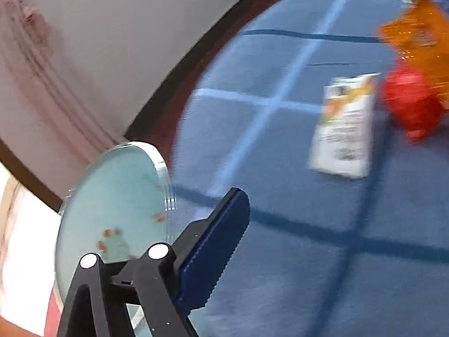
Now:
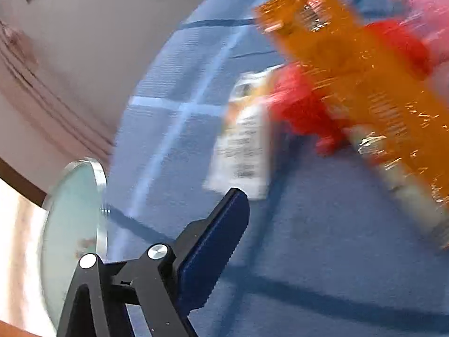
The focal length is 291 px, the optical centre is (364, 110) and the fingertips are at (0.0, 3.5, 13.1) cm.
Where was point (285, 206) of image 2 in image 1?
[384, 181]
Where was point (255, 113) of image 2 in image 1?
[360, 107]
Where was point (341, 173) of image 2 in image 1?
[431, 154]
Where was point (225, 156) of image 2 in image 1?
[328, 142]
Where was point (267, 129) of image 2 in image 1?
[371, 120]
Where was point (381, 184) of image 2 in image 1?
out of view
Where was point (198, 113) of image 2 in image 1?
[285, 108]
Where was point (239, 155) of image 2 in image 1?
[342, 141]
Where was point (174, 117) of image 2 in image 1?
[257, 110]
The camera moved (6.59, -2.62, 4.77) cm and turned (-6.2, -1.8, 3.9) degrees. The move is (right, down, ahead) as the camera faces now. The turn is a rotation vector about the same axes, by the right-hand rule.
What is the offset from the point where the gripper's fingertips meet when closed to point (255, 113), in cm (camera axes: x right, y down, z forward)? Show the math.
In image 1: (360, 107)
Lens distortion: small
With the camera's turn undone = (360, 107) rotated by (6.2, 1.8, -3.9) degrees = (368, 75)
Shift in x = 368 − 255 = 113 px
Pixels from centre = 368 − 364 = 4 px
Depth = (focal length × move right − pixels from centre × move ahead) / shift = (291 × 6.59 − 4 × 4.77) / 113 = (1917.69 − 19.08) / 113 = 1898.61 / 113 = 16.8 cm
Right of the camera ≈ -6.7 cm
Down from the camera ≈ 0.1 cm
Offset = (right, down, depth) − fingertips = (-6.7, 0.1, 16.8) − (0.0, 3.5, 13.1) = (-6.7, -3.4, 3.7) cm
Between the fingers? no
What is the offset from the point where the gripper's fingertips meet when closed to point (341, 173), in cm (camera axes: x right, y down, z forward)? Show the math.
In image 1: (431, 154)
Lens distortion: small
With the camera's turn undone = (431, 154) rotated by (6.2, 1.8, -3.9) degrees = (442, 117)
Shift in x = 442 − 341 = 101 px
Pixels from centre = 442 − 364 = 78 px
Depth = (focal length × move right − pixels from centre × move ahead) / shift = (291 × 6.59 − 78 × 4.77) / 101 = (1917.69 − 372.06) / 101 = 1545.63 / 101 = 15.3 cm
Right of the camera = (x − centre x) × depth / focal length = (341 − 364) × 15.3 / 291 = -1.2 cm
Down from the camera = (y − centre y) × depth / focal length = (173 − 110) × 15.3 / 291 = 3.3 cm
Offset = (right, down, depth) − fingertips = (-1.2, 3.3, 15.3) − (0.0, 3.5, 13.1) = (-1.2, -0.2, 2.2) cm
Between the fingers? no
